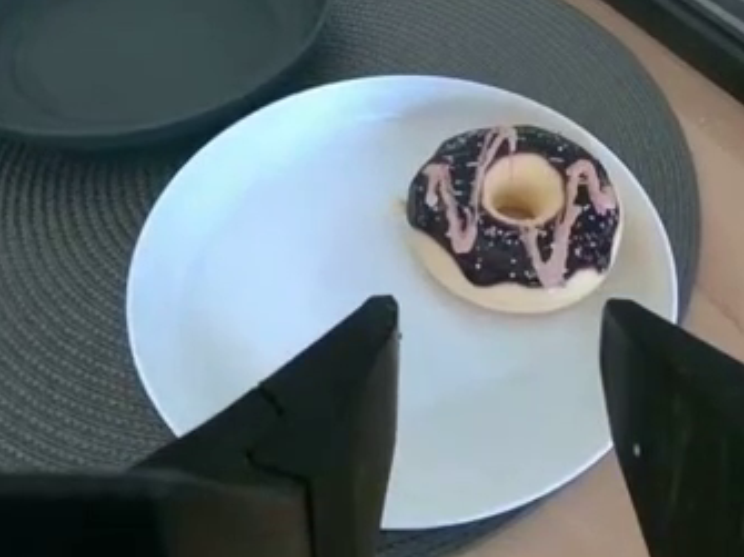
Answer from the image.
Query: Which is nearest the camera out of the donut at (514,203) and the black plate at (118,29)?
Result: The donut
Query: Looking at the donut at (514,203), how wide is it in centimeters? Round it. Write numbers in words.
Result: Eight centimetres
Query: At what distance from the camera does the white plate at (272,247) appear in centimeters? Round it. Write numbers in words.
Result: Twenty-eight centimetres
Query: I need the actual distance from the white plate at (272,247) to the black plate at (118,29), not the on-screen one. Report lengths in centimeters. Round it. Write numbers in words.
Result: Seventeen centimetres
